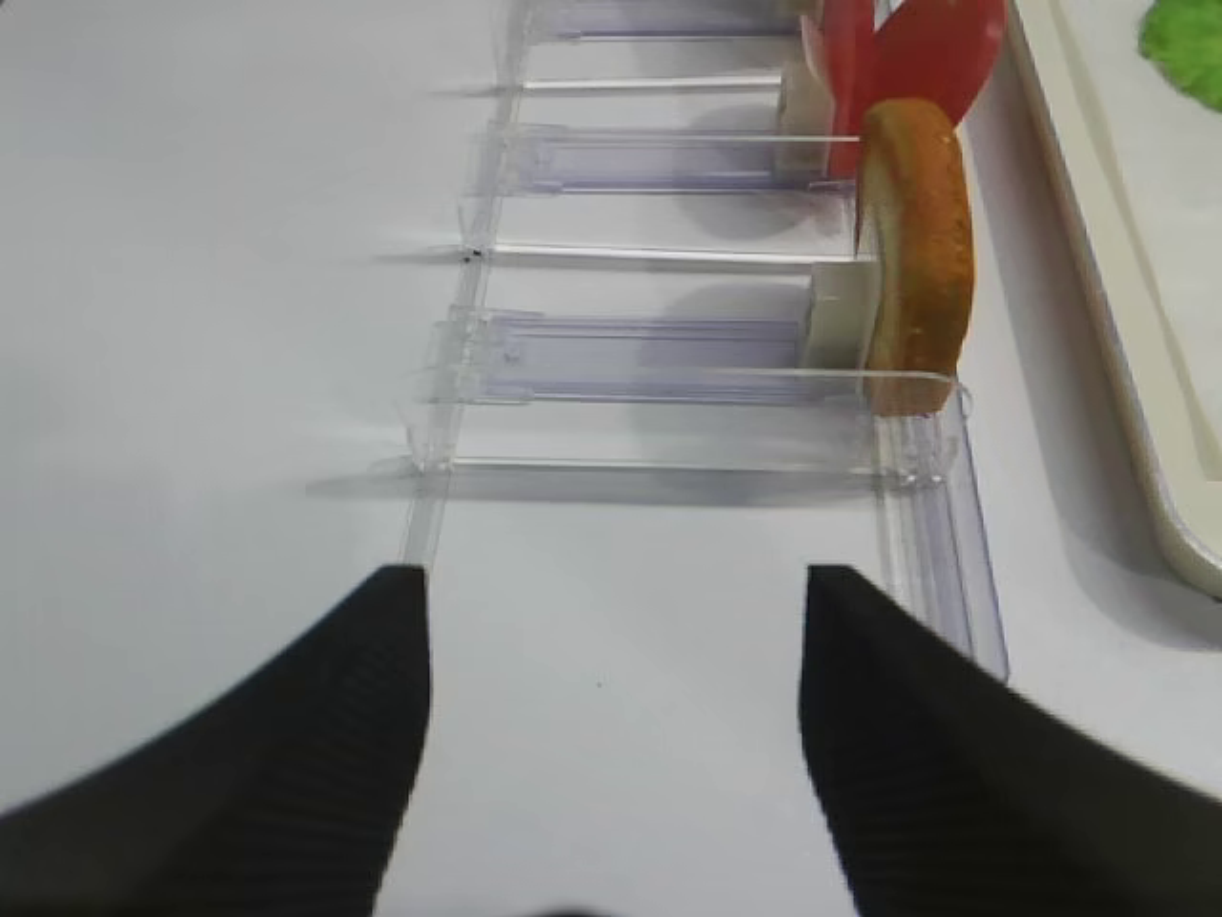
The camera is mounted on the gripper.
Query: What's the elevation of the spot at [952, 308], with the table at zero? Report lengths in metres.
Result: 0.077m.
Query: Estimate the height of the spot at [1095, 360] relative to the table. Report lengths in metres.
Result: 0.000m.
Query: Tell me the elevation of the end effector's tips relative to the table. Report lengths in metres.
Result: 0.162m.
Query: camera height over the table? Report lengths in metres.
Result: 0.277m.
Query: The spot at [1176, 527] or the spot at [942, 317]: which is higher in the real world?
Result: The spot at [942, 317].
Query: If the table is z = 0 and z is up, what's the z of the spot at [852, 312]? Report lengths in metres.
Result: 0.036m.
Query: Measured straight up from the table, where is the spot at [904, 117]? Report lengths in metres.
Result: 0.097m.
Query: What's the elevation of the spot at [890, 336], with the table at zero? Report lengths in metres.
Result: 0.059m.
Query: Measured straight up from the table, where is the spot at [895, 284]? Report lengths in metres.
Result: 0.075m.
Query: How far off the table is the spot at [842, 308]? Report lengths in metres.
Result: 0.036m.
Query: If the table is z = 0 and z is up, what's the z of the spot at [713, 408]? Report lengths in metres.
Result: 0.000m.
